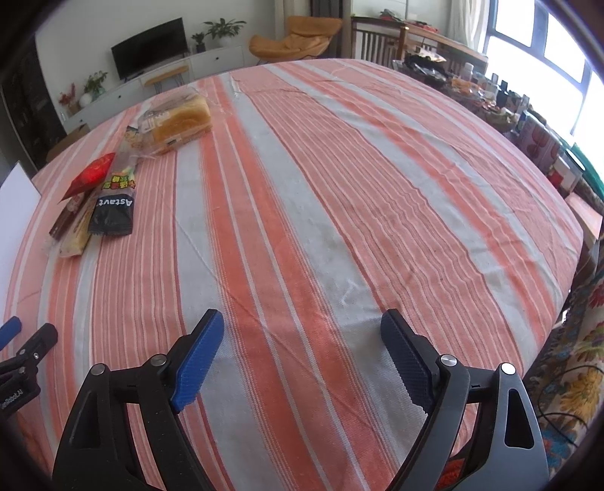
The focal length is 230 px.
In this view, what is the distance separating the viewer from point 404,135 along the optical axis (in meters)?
0.227

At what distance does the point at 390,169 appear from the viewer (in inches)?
7.44

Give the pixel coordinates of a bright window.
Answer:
(529,34)

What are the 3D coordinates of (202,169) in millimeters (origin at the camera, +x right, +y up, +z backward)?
(-92, 77, -198)

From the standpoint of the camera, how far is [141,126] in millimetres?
182

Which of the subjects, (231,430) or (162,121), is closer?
(231,430)

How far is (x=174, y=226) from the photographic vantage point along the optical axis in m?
0.160

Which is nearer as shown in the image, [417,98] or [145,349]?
[145,349]

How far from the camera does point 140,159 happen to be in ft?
0.716

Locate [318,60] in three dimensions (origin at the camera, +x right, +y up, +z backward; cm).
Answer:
(5.3, 50.6, -46.7)

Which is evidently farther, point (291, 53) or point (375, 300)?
point (291, 53)

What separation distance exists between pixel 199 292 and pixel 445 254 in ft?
0.539

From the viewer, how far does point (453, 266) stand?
13.3 cm

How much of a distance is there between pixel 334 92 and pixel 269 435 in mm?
412

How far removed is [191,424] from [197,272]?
9.4 centimetres

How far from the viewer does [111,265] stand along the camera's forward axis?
0.467 ft

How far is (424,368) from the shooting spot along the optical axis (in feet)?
0.218

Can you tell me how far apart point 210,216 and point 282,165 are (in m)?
0.078
